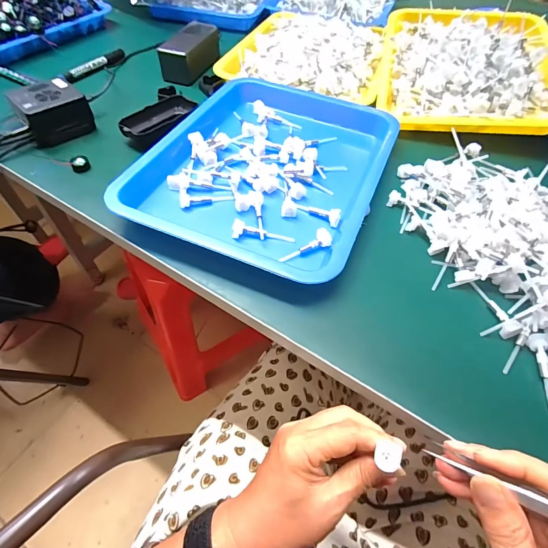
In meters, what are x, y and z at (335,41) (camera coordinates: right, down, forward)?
(0.105, -0.398, 0.590)

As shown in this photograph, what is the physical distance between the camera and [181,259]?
349 millimetres

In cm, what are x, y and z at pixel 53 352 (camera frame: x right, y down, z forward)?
(-74.4, 26.6, 116.2)

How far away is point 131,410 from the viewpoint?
1.014 metres

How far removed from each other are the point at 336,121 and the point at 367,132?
0.165ft

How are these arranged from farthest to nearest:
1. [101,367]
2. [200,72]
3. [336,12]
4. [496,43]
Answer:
[101,367], [336,12], [200,72], [496,43]

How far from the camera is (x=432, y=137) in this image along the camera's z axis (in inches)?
20.04

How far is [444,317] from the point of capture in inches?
13.24

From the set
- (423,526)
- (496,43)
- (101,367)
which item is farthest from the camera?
(101,367)

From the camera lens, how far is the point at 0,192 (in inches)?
45.36

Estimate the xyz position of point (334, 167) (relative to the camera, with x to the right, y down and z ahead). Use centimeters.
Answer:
(7.8, -13.8, 44.6)

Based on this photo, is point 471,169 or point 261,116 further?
point 261,116

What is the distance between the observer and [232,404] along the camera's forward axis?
19.76 inches

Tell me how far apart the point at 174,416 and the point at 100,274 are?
0.578 meters

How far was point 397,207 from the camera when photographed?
0.413 metres

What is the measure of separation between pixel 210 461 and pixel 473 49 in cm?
67.0

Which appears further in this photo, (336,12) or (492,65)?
(336,12)

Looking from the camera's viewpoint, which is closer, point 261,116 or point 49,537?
point 261,116

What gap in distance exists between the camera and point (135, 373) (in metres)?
1.056

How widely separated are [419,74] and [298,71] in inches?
7.30

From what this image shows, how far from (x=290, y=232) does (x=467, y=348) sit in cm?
20.6

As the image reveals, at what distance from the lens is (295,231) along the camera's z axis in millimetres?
379

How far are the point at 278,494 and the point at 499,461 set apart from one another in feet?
0.446
